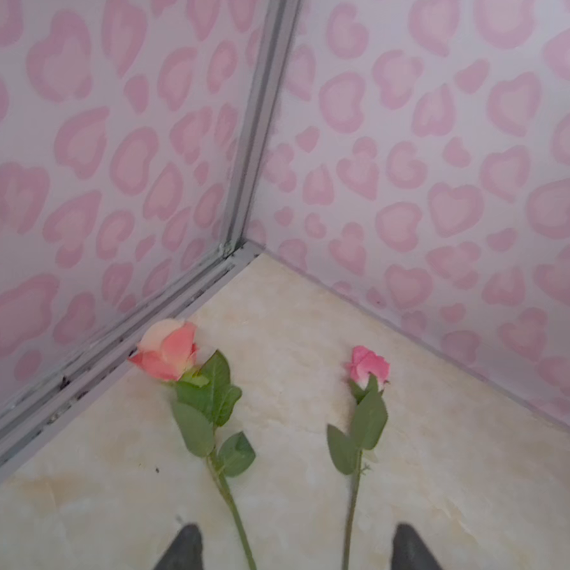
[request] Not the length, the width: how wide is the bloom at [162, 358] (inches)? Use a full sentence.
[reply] In reality, the bloom at [162, 358] is 2.3 inches wide.
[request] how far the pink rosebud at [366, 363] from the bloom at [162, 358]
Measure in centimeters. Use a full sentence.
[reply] From the pink rosebud at [366, 363] to the bloom at [162, 358] it is 24.3 centimeters.
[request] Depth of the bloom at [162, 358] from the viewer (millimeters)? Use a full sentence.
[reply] The distance from the camera to the bloom at [162, 358] is 438 millimeters.
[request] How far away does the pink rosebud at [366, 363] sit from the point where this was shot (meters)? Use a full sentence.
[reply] In camera coordinates, the pink rosebud at [366, 363] has a depth of 0.531 meters.
